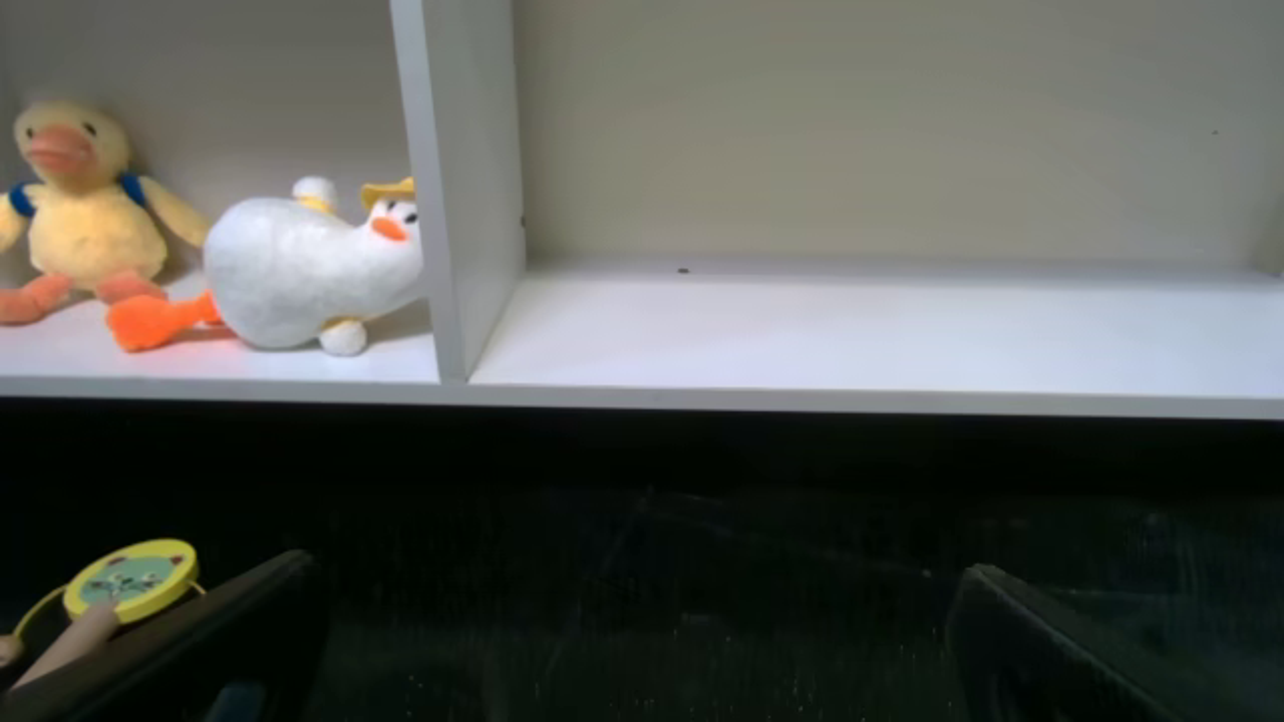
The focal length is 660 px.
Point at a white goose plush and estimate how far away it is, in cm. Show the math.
Position in the image: (301, 271)
Endpoints: (264, 348), (267, 200)
Size in the image = √((267 − 264)² + (348 − 200)²) = 148 px
Physical size ≈ 7.4 cm
Depth = focal length × physical size ÷ size in the image = 660 × 7.4 ÷ 148 = 33.0 cm
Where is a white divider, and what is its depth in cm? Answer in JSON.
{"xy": [462, 181], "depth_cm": 30.9}
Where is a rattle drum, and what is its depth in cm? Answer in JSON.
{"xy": [125, 588], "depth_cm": 29.3}
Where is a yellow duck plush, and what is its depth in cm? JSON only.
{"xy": [83, 211], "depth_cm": 37.6}
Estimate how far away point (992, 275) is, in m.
0.448
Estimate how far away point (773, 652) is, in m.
0.288
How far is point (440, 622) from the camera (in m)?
0.302
